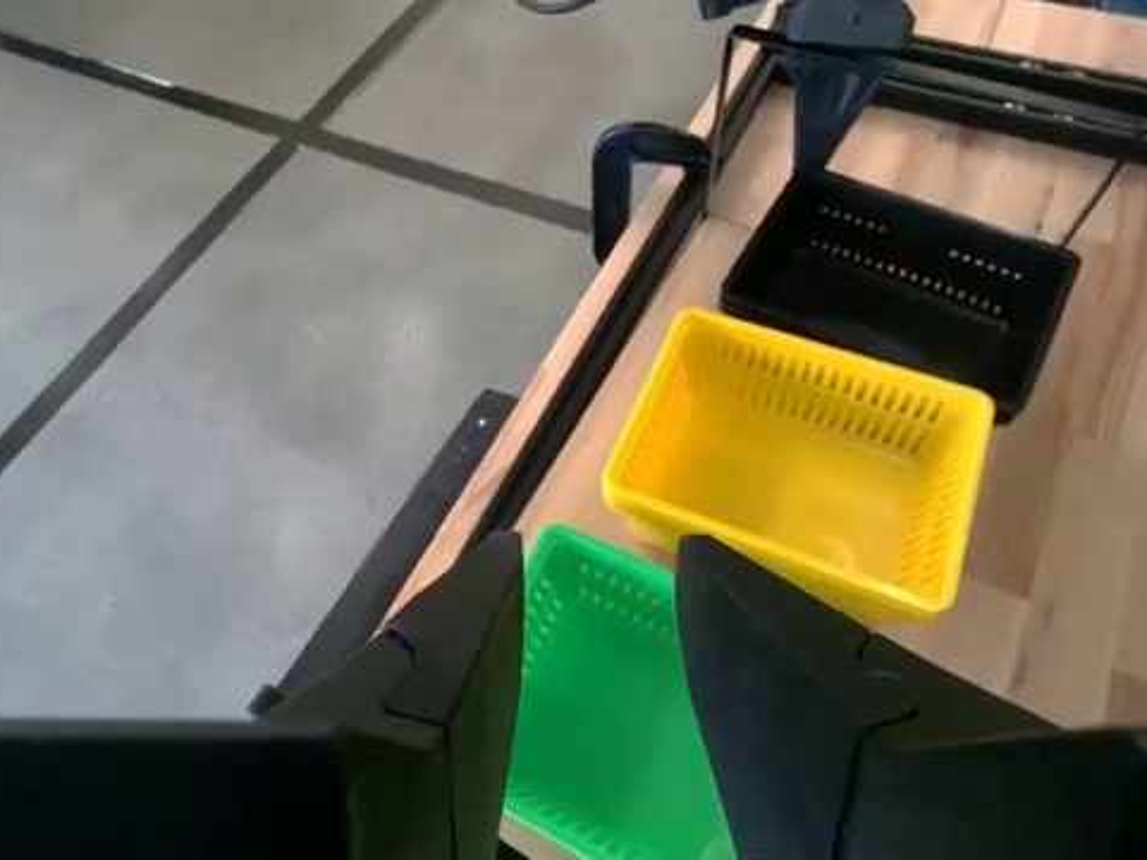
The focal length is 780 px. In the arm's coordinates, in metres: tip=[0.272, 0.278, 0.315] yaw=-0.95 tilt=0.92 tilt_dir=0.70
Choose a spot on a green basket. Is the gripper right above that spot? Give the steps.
Green basket: pixel (610, 789)
Going straight down, the gripper lands at: (641, 816)
Error right in the image ≈ -0.013 m
Error up in the image ≈ 0.011 m
Image right, in the arm's axes = (cos(yaw), sin(yaw)) = (cos(-0.95), sin(-0.95)) = (0.582, -0.813)
Image up, in the arm's axes = (-sin(yaw), cos(yaw)) = (0.813, 0.582)
Move = error right * image right + error up * image up = -0.013 * (0.582, -0.813) + 0.011 * (0.813, 0.582) = (0.001, 0.017) m
Target = tip + move = (0.272, 0.278) + (0.001, 0.017) = (0.273, 0.295) m
Distance to move = sqrt(0.001^2 + 0.017^2) = 0.017 m
Lined up (within 0.02 m)? 0.017 < 0.02, so yes
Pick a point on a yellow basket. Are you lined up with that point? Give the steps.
Yellow basket: pixel (801, 450)
Going straight down, the gripper lands at: (641, 816)
Error right in the image ≈ 0.099 m
Error up in the image ≈ 0.179 m
Image right, in the arm's axes = (cos(yaw), sin(yaw)) = (cos(-0.95), sin(-0.95)) = (0.582, -0.813)
Image up, in the arm's axes = (-sin(yaw), cos(yaw)) = (0.813, 0.582)
Move = error right * image right + error up * image up = 0.099 * (0.582, -0.813) + 0.179 * (0.813, 0.582) = (0.203, 0.024) m
Target = tip + move = (0.272, 0.278) + (0.203, 0.024) = (0.475, 0.302) m
Distance to move = sqrt(0.203^2 + 0.024^2) = 0.204 m
Lined up (within 0.02 m)? 0.204 >= 0.02, so no
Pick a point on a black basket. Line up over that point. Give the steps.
Black basket: pixel (868, 273)
Going straight down, the gripper lands at: (641, 816)
Error right in the image ≈ 0.165 m
Error up in the image ≈ 0.306 m
Image right, in the arm's axes = (cos(yaw), sin(yaw)) = (cos(-0.95), sin(-0.95)) = (0.582, -0.813)
Image up, in the arm's axes = (-sin(yaw), cos(yaw)) = (0.813, 0.582)
Move = error right * image right + error up * image up = 0.165 * (0.582, -0.813) + 0.306 * (0.813, 0.582) = (0.345, 0.044) m
Target = tip + move = (0.272, 0.278) + (0.345, 0.044) = (0.617, 0.322) m
Distance to move = sqrt(0.345^2 + 0.044^2) = 0.348 m
Already lined up (within 0.02 m)? 0.348 >= 0.02, so no
